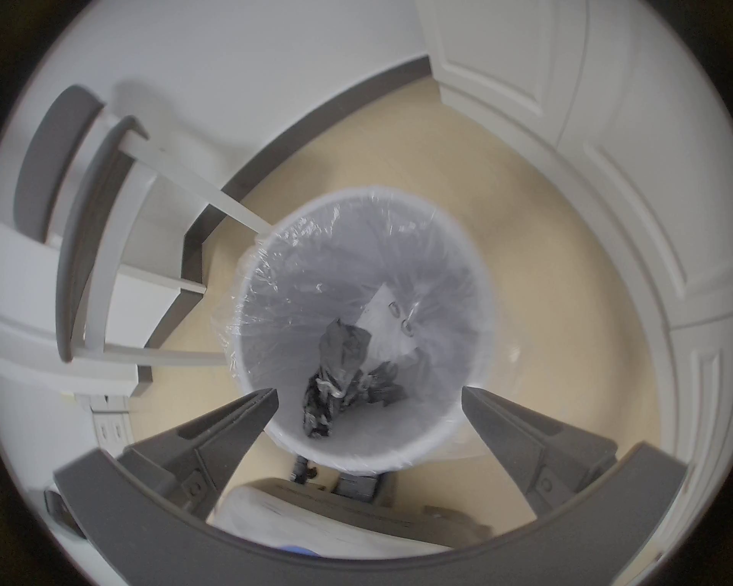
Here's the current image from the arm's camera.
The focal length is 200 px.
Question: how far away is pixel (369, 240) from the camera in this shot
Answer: 19.7 centimetres

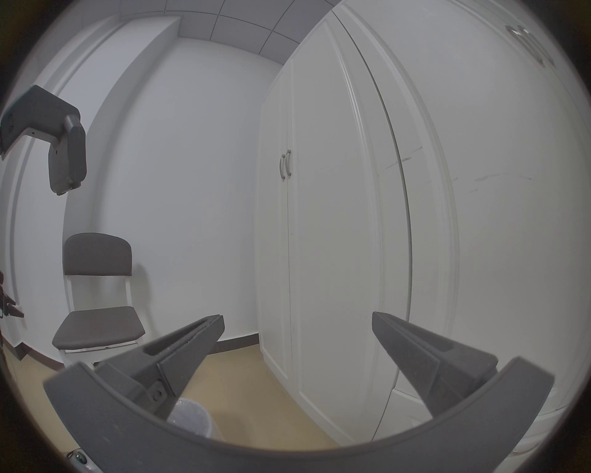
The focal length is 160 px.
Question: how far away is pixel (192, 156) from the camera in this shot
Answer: 89.4 centimetres

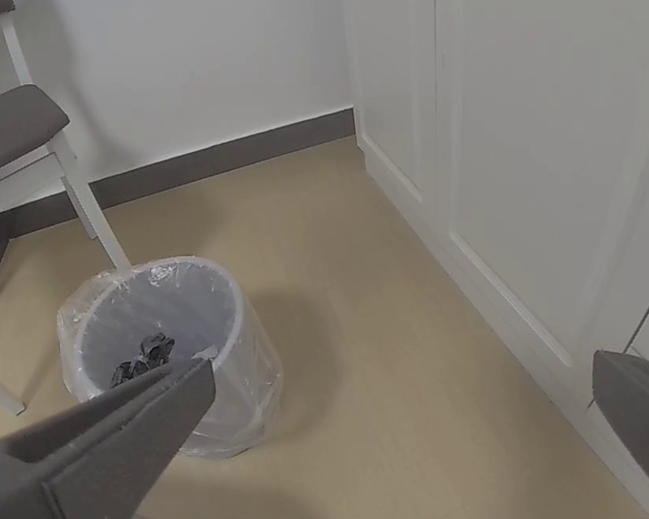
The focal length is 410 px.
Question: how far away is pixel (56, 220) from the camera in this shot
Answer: 111.9 centimetres

